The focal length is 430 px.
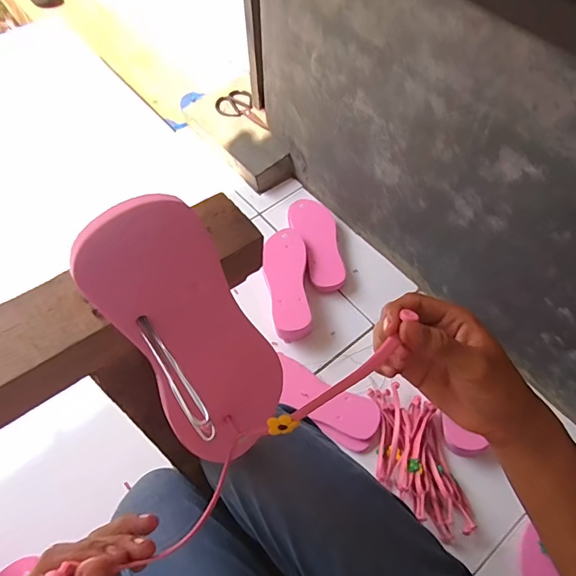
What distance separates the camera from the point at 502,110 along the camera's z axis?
0.578 meters

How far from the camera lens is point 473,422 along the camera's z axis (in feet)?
1.090

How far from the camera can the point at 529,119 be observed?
21.77 inches

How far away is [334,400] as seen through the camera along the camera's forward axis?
77.8cm

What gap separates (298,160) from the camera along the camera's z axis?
106.1 cm

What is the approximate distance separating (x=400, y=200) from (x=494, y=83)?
0.291 meters

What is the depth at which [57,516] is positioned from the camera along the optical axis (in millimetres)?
762

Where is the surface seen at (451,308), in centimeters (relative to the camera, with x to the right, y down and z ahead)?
(12.2, 1.5, 32.5)

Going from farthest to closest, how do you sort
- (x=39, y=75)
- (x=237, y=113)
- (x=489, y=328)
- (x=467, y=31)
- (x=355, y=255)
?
1. (x=39, y=75)
2. (x=237, y=113)
3. (x=355, y=255)
4. (x=489, y=328)
5. (x=467, y=31)

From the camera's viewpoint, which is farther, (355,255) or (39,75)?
(39,75)

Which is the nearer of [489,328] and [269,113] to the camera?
[489,328]

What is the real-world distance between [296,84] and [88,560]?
2.879 ft

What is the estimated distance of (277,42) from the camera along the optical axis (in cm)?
86.4

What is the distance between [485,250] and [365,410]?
0.344 metres

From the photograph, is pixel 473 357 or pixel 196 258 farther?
pixel 473 357

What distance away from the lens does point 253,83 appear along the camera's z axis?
1088 millimetres

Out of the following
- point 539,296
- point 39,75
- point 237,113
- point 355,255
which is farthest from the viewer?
point 39,75

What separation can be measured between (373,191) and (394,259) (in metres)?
0.158

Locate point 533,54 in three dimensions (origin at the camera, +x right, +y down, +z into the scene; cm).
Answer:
(28.9, -27.4, 51.1)

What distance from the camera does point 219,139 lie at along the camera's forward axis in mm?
1127

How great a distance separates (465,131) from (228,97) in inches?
28.73

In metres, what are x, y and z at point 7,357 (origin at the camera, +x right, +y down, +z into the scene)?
(-0.162, 0.040, 0.251)

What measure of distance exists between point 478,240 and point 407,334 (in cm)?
51.4
